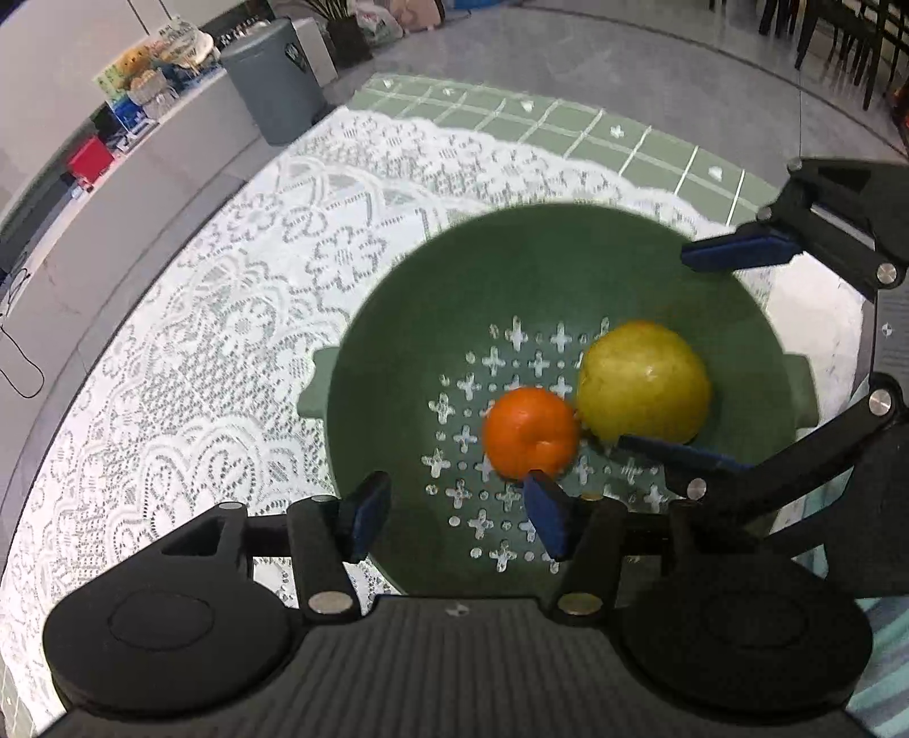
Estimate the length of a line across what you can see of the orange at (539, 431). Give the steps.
True span ≈ 4.8 cm
Edges: (481, 436), (578, 428)
Span in pixels = sqrt((578 - 481)^2 + (436 - 428)^2) = 97 px
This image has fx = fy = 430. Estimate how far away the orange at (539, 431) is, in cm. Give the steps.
Depth = focal length * true span / span in pixels = 430 * 4.8 / 97 = 21.3 cm
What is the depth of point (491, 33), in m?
1.345
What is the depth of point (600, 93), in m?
1.033
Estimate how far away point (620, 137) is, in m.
0.328
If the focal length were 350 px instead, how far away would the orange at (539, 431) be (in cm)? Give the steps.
Depth = focal length * true span / span in pixels = 350 * 4.8 / 97 = 17.3 cm
